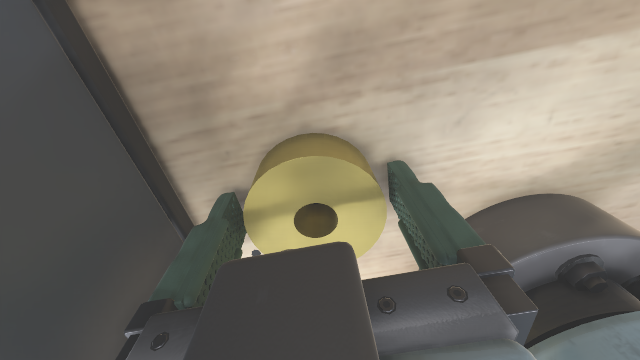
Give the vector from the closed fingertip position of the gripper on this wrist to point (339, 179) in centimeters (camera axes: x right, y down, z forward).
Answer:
(1.4, -1.0, -3.2)

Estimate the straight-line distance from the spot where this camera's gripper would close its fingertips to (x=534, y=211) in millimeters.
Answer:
146

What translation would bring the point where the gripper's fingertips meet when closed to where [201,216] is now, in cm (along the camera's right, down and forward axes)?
(-8.0, 1.6, 1.7)

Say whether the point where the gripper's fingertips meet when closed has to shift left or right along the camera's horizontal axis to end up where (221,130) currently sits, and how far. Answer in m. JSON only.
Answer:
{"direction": "left", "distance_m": 0.054}

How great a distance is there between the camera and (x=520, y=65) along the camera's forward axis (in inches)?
5.29

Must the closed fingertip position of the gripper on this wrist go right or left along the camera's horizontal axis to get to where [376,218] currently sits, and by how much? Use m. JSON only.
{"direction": "right", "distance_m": 0.036}

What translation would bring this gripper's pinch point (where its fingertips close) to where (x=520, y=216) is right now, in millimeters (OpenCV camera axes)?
(137, 14, 5)

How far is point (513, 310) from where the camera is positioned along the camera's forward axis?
6.5 cm

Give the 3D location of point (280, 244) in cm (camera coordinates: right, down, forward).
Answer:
(-2.3, 3.8, 14.6)

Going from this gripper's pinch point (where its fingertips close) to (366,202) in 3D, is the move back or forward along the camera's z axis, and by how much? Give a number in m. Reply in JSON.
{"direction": "back", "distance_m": 0.024}

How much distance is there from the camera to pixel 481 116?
0.15m

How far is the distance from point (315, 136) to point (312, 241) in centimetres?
6.2

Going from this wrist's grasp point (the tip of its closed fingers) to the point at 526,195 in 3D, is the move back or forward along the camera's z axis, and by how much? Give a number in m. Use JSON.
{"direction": "forward", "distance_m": 0.019}

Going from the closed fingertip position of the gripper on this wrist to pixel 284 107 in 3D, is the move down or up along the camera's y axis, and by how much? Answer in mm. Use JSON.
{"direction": "up", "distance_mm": 51}

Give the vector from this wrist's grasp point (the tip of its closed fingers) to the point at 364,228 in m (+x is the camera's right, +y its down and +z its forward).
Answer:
(0.030, 0.018, -0.015)

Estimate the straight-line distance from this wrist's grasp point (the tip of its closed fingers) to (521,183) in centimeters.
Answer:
14.6

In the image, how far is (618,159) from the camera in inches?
6.54

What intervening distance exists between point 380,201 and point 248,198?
2.77 inches

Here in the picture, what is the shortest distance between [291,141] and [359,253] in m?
0.08

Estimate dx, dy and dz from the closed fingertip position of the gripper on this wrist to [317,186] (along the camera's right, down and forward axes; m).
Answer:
(0.003, -0.007, -0.031)
